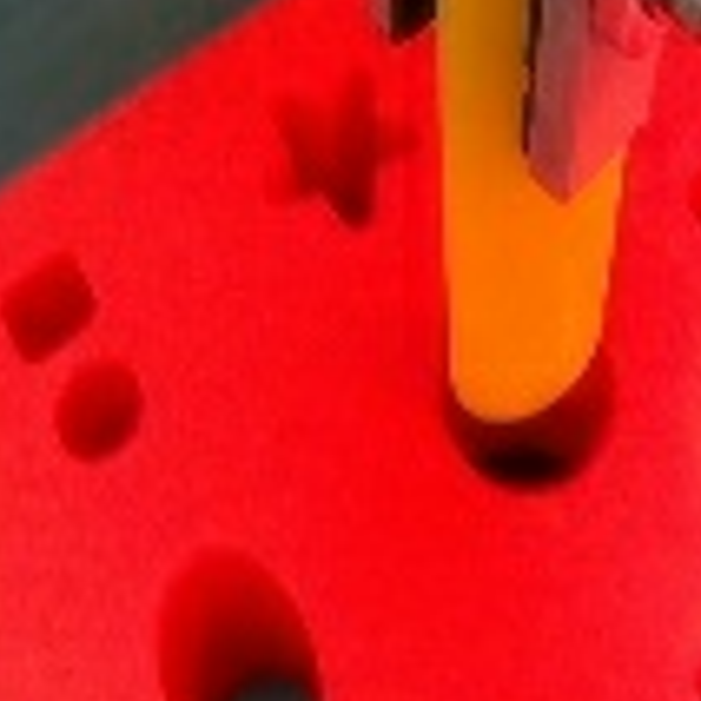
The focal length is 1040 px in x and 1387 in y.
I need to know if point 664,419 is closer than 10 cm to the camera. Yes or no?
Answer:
No
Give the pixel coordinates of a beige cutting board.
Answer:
There isn't a beige cutting board in this view.
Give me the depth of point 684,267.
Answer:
It's about 21.6 cm away.
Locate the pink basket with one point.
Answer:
This image doesn't seem to have a pink basket in it.
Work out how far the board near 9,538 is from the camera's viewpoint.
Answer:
20.9 cm or so.
